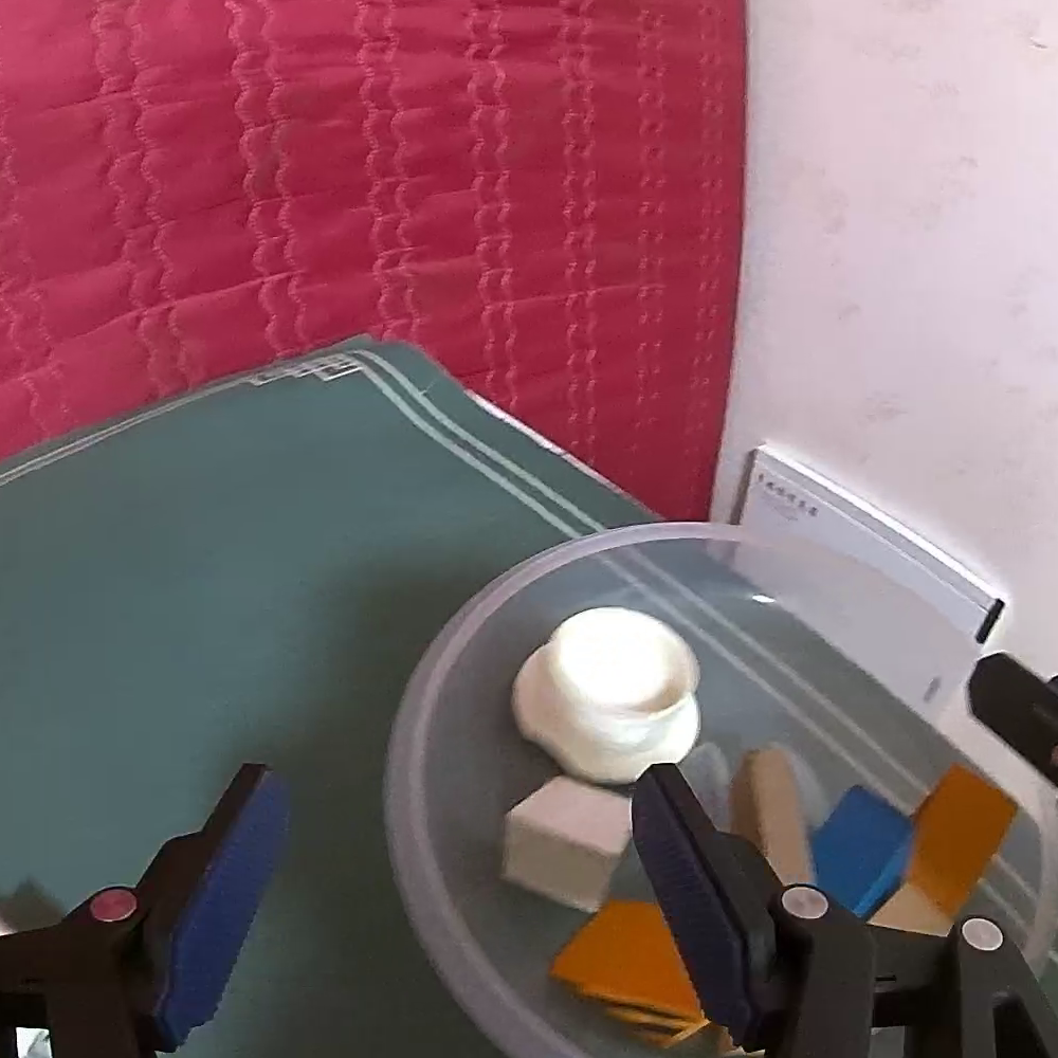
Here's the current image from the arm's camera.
Operator: Tell me the distance from the camera to the white ceramic cup at (603,696).
Robot: Roughly 7.9 inches from the viewpoint.
Operator: What's the z-distance of the red quilted mattress at (3,151) from the camera?
Robot: Roughly 11.0 inches from the viewpoint.
Operator: Can I get the width of the white ceramic cup at (603,696)?
Robot: Roughly 2.3 inches.
